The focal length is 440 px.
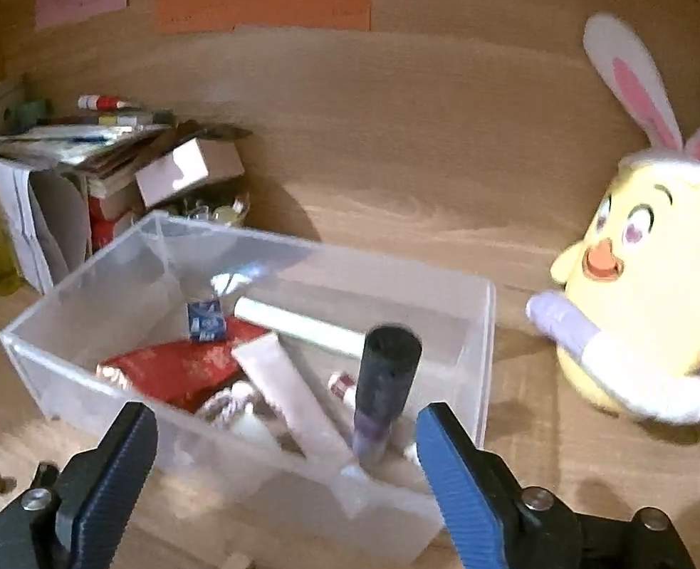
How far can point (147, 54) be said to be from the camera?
35.8 centimetres

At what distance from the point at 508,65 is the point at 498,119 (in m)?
0.045

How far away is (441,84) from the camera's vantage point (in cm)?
31.9

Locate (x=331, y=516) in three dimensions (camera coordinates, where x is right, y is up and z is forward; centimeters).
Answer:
(-0.6, -10.5, 18.1)

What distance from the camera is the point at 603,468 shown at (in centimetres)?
23.8

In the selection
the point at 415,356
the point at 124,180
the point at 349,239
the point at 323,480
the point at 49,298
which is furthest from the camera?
the point at 349,239

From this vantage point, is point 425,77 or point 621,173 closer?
point 621,173

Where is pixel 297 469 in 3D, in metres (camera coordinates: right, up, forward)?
(-0.019, -0.071, 0.159)

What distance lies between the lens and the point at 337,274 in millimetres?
297

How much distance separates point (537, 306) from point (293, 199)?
241mm

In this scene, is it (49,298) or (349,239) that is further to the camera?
(349,239)

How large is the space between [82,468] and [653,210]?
29.0 centimetres

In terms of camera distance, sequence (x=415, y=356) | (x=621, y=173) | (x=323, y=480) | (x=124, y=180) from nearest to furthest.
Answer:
(x=323, y=480), (x=415, y=356), (x=621, y=173), (x=124, y=180)

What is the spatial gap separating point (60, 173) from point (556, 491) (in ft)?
1.397

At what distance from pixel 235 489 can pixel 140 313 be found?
0.175m

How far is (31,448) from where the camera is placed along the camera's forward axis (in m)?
0.216

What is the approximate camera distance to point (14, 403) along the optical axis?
24.2 cm

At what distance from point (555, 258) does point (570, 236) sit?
0.083ft

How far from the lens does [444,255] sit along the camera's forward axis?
398 millimetres

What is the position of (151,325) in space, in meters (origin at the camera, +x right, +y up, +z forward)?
(-0.156, -0.032, 0.321)

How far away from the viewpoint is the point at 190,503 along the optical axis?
0.684 feet

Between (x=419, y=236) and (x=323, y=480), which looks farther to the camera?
(x=419, y=236)

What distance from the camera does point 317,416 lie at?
9.77 inches
